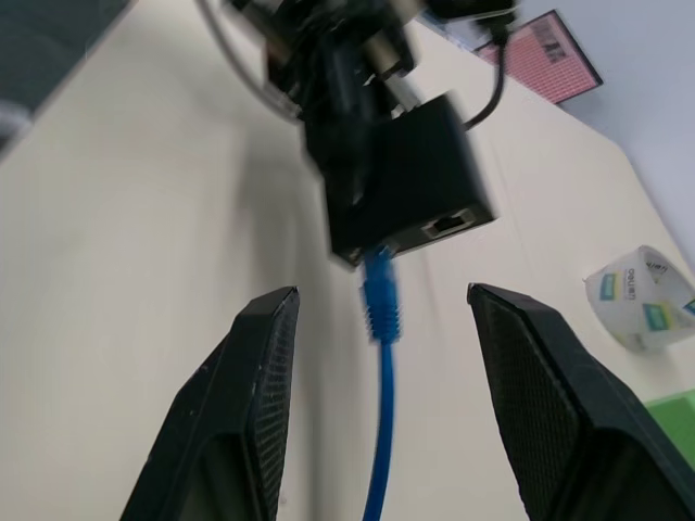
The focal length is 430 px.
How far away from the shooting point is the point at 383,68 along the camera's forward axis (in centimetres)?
18.3

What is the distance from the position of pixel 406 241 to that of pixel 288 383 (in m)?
0.09

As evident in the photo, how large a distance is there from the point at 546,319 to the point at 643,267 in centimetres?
39.2

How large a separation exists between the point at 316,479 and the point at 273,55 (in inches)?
7.13

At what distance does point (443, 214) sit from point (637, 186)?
0.76 metres

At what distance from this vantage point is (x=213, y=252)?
0.22 meters

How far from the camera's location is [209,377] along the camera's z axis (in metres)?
0.07

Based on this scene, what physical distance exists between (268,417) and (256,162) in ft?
0.70

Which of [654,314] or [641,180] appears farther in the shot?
[641,180]

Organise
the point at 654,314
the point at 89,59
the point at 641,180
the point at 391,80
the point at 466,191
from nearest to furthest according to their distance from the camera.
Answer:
the point at 466,191, the point at 391,80, the point at 89,59, the point at 654,314, the point at 641,180

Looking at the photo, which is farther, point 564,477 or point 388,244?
point 388,244

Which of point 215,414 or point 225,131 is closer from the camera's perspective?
point 215,414

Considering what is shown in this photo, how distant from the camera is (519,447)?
3.00 inches

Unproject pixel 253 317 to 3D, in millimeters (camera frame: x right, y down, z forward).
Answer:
(-16, 10, 78)

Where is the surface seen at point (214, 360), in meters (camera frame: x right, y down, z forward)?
(-0.021, 0.017, 0.071)

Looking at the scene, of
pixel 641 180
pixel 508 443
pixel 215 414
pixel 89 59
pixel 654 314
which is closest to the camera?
pixel 215 414

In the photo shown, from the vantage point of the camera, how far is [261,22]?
169 mm

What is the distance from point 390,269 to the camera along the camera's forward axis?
0.16 m

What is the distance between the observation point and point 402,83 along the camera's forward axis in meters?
0.19

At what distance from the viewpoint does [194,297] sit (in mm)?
198

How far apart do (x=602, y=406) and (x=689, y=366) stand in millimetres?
529

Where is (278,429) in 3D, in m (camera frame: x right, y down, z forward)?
(-0.011, 0.030, 0.075)

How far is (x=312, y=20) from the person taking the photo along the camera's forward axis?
0.541ft
